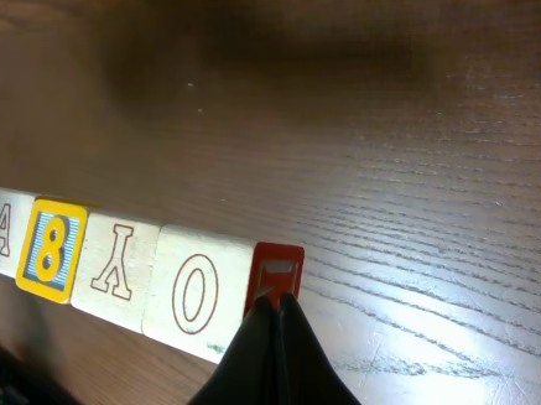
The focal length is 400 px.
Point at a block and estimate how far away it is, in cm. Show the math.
Pixel: (120, 242)
Edges: (105, 318), (125, 216)
Size in the image = sqrt((125 - 105)**2 + (318 - 216)**2) = 104 px
Real size ~ 3.0 cm
Depth = focal length * real size / size in the image = 400 * 3.0 / 104 = 11.5 cm
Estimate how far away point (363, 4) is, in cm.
18.6
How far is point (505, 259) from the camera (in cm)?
17.1
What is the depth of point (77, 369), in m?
0.401
